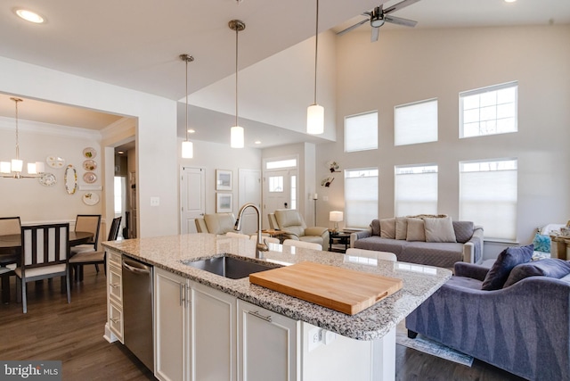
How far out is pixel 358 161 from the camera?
22.4 ft

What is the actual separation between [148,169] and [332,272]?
3.26 meters

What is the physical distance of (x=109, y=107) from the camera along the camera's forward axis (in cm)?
344

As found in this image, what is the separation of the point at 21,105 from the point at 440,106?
7.24m

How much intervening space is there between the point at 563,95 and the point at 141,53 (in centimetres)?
623

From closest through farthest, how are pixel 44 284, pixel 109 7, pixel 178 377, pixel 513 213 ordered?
pixel 178 377
pixel 109 7
pixel 44 284
pixel 513 213

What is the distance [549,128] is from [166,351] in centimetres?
624

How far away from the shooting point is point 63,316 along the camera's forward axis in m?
2.98

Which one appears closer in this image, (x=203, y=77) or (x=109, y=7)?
(x=109, y=7)

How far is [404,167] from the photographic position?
6230 mm

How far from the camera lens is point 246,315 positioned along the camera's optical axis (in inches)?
48.4

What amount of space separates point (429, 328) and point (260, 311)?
1.95 metres

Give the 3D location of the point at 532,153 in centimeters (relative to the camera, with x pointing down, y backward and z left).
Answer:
(-64, -474, -423)

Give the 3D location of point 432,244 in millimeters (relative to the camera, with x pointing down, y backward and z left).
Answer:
(956, -4871, -2594)

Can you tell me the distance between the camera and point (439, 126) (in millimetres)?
5695

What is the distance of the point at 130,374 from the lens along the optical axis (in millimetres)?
2041

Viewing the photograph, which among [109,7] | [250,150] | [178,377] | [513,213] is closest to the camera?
[178,377]

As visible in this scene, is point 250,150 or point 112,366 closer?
point 112,366

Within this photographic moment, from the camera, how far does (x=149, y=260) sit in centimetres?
189

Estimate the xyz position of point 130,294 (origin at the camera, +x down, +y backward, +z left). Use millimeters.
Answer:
(785, -2104, 1174)

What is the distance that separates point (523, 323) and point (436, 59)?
5498 millimetres

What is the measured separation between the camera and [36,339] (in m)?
2.50

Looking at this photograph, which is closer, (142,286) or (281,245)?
(142,286)
